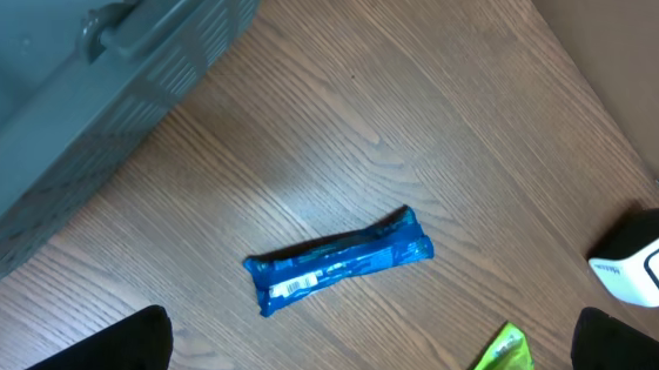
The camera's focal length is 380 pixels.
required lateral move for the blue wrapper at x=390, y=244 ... right
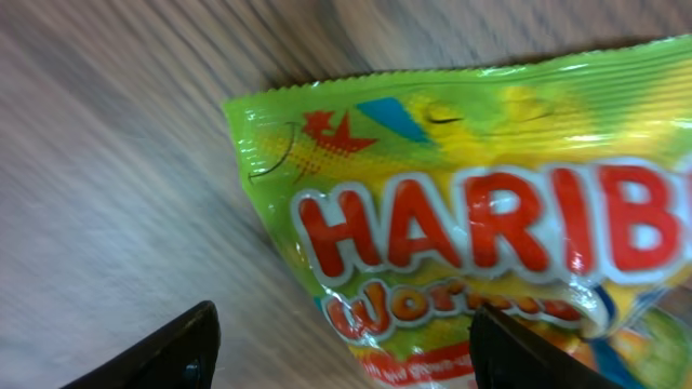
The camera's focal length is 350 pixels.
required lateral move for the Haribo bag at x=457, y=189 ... right
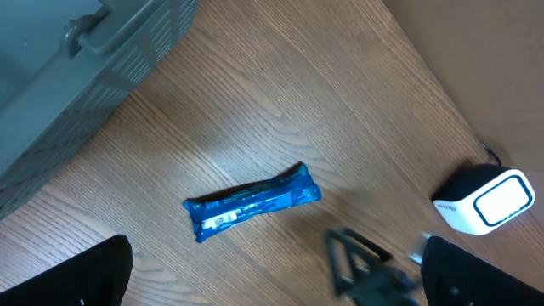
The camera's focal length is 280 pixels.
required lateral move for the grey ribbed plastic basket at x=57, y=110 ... left
